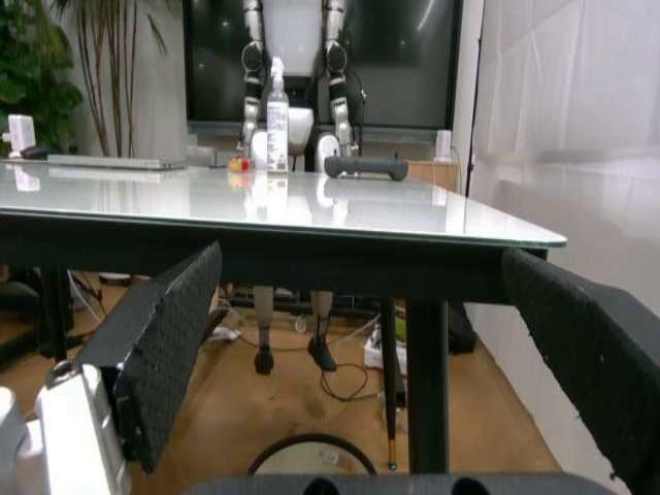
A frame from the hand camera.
Estimate how far from the lens the point at <509, 465> is.
By my estimate, the point at <509, 465> is 1.18 metres from the camera.
Estimate how far from the lens the point at <360, 407> is.
By my estimate, the point at <360, 407> is 1.47 metres from the camera.
Estimate how far from the lens the point at <127, 262> is.
By my estimate, the point at <127, 262> is 0.31 metres from the camera.
Estimate how far from the lens the point at <227, 112> is.
By my estimate, the point at <227, 112> is 2.53 metres from the camera.
Estimate how far from the lens the point at <237, 29> is.
By my estimate, the point at <237, 29> is 2.42 metres from the camera.
Estimate how far from the lens the point at <19, 349> is.
By my estimate, the point at <19, 349> is 1.64 metres from the camera.
What is the depth value of the point at <212, 145>?
The distance between the camera and the point at <212, 145> comes out to 2.66 metres.
